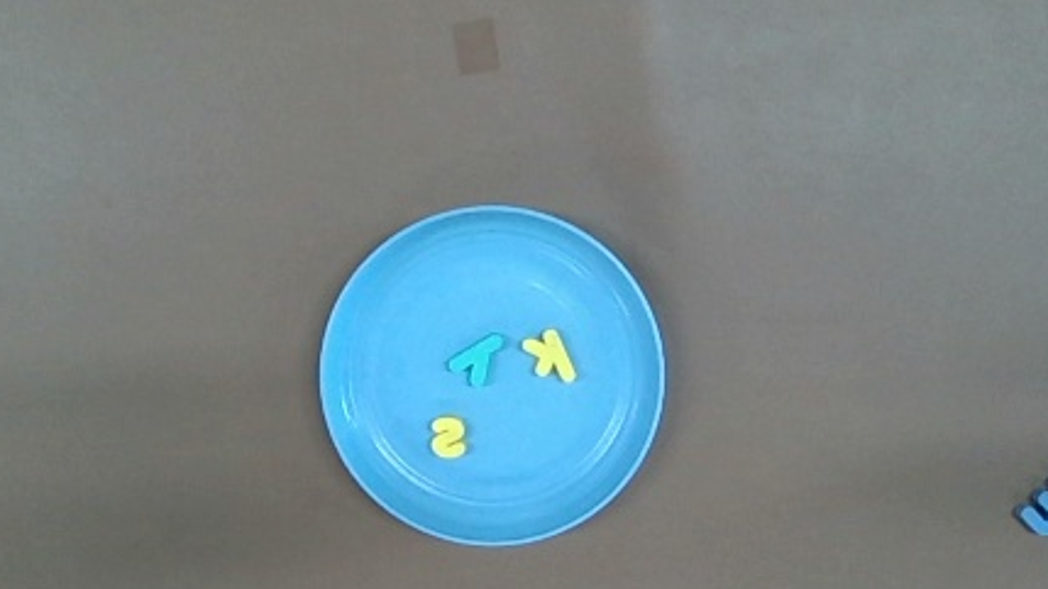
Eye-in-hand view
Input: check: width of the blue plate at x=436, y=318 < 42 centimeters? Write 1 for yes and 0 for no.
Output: 1
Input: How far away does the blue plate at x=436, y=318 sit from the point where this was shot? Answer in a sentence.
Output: It's roughly 55.7 centimeters from the lens.
